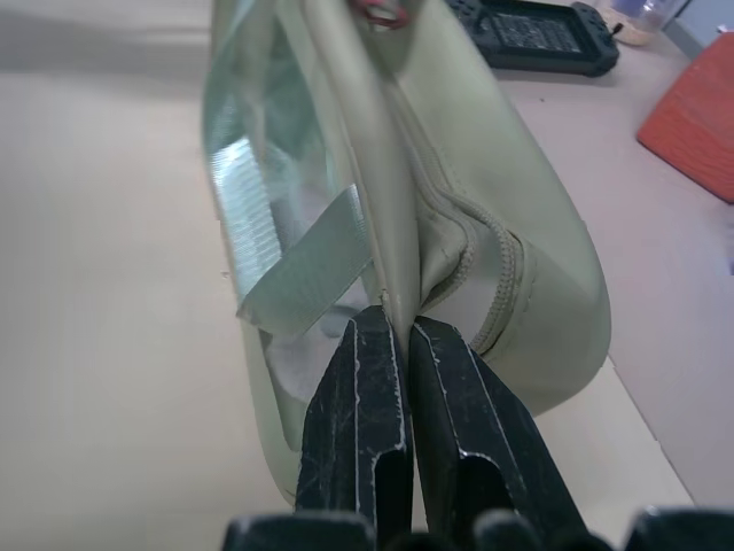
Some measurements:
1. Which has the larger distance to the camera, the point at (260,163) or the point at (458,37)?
the point at (260,163)
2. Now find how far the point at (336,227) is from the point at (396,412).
6.0 cm
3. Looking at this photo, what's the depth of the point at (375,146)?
10.3 cm
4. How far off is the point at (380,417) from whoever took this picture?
6.3 cm
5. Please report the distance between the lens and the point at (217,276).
26.6 cm
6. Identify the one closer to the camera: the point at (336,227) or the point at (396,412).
the point at (396,412)
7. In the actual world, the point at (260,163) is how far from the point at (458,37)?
9.9 cm
